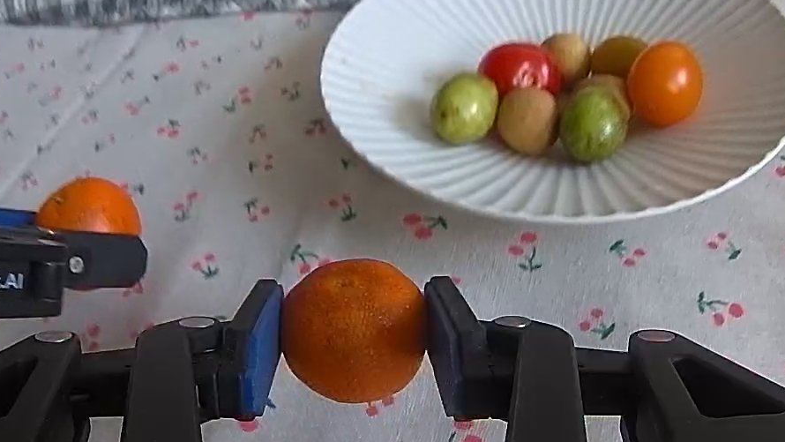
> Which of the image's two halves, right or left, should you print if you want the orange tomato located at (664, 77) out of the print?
Left
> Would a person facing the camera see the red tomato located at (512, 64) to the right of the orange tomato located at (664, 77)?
Yes
